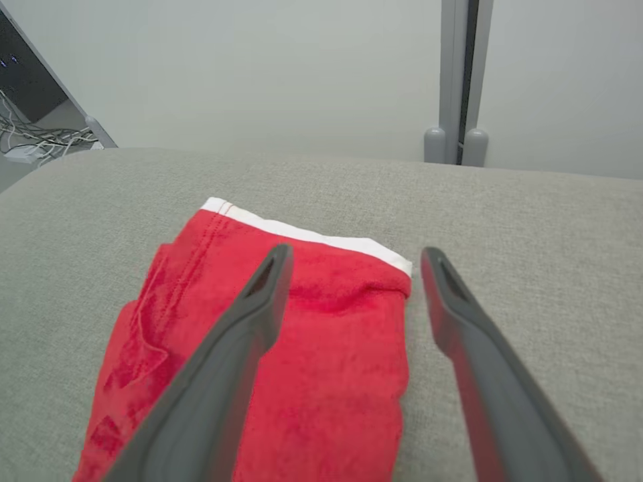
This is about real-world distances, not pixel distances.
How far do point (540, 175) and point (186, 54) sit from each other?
69.4 cm

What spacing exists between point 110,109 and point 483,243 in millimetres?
1047

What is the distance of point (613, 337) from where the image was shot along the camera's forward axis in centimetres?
17.2

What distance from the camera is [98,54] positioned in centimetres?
79.2

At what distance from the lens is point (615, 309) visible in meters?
0.182

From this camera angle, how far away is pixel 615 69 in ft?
1.271

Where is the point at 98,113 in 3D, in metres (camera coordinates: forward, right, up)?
(0.977, -0.628, 0.361)

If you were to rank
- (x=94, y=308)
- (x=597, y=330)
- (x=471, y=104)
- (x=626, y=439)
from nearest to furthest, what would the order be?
(x=626, y=439) → (x=597, y=330) → (x=94, y=308) → (x=471, y=104)

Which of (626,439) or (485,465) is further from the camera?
(626,439)

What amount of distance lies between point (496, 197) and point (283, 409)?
241 mm

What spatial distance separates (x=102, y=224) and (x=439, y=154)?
20.43 inches

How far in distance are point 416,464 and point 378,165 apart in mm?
281

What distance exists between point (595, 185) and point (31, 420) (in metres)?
0.481

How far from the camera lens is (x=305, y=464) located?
0.149 meters

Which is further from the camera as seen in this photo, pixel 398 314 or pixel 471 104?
pixel 471 104

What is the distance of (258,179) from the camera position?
1.218ft

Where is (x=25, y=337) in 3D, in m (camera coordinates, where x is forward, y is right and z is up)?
(0.285, -0.240, -0.078)

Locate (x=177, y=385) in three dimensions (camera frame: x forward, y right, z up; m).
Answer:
(0.065, -0.027, -0.027)

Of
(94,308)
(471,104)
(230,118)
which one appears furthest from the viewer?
(230,118)

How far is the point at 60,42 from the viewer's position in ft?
2.678

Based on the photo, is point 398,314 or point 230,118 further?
point 230,118

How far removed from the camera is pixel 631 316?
17.7 cm

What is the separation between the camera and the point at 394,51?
50.3 cm
